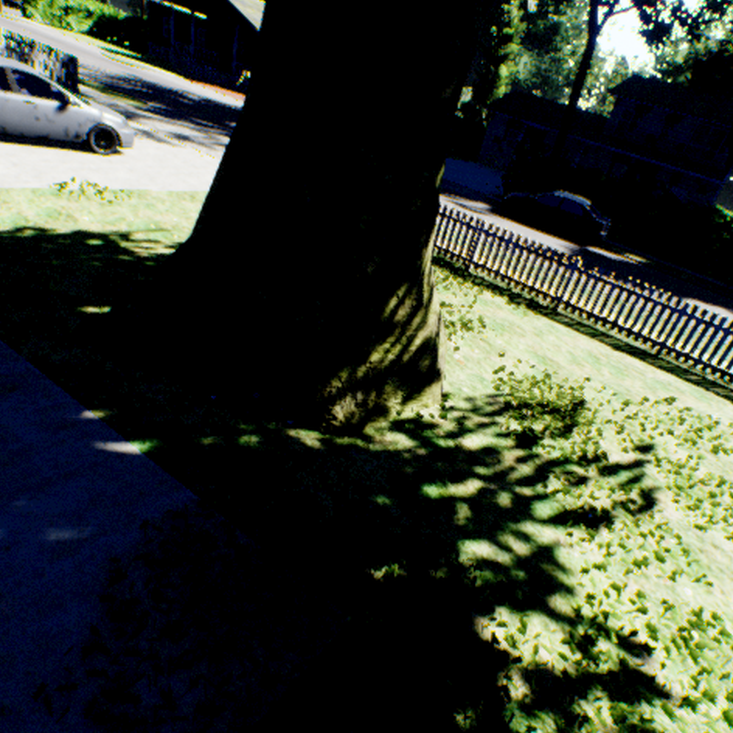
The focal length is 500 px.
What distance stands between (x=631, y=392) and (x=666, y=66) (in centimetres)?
9303

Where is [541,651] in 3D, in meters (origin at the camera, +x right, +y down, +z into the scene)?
(1.38, 2.25, 3.68)

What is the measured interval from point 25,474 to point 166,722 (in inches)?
94.0

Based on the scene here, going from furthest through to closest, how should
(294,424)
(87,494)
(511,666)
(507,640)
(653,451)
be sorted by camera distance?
(653,451) > (294,424) > (87,494) > (507,640) > (511,666)

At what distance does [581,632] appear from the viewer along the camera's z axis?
154 inches

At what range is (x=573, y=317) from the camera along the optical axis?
1169 centimetres

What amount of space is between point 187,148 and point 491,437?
1566cm

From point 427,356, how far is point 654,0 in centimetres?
2867

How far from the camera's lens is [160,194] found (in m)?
12.0

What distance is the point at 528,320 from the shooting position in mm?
10662

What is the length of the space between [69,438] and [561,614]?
4592 millimetres

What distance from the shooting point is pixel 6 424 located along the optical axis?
4.63 metres

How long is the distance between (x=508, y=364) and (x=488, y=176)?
3414cm

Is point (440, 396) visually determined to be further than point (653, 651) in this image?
Yes

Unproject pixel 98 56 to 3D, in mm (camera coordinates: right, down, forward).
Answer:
(-18204, -21194, 37265)

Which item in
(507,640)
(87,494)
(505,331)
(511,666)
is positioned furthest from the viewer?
(505,331)

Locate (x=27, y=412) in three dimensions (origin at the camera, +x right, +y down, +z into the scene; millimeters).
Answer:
(-3079, 443, 4823)

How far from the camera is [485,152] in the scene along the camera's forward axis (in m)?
47.0

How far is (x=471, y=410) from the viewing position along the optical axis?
6.70m

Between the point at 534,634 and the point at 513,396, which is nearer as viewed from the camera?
the point at 534,634

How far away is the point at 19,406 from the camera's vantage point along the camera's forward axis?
16.0 feet

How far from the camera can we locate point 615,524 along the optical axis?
5242 mm

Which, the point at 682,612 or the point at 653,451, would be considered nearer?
the point at 682,612
